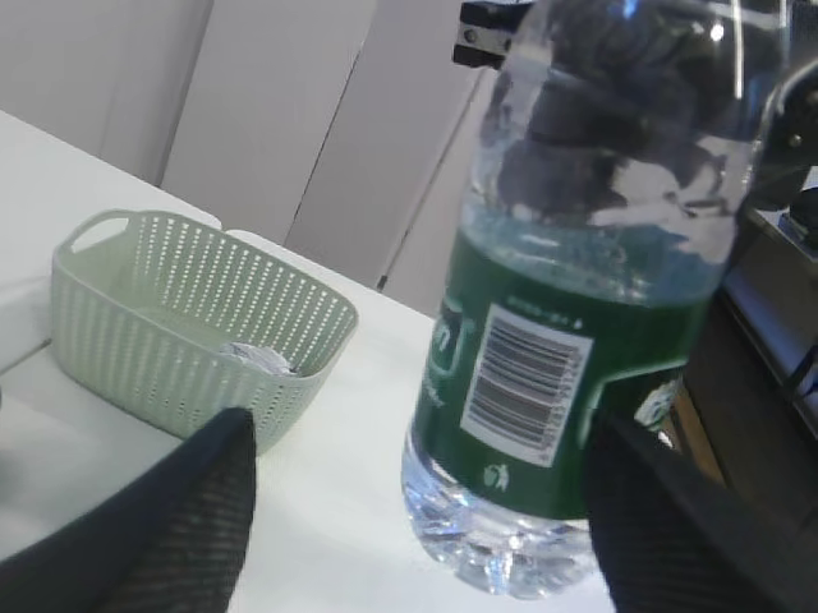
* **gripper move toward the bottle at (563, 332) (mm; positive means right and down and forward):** [28, -20, 10]
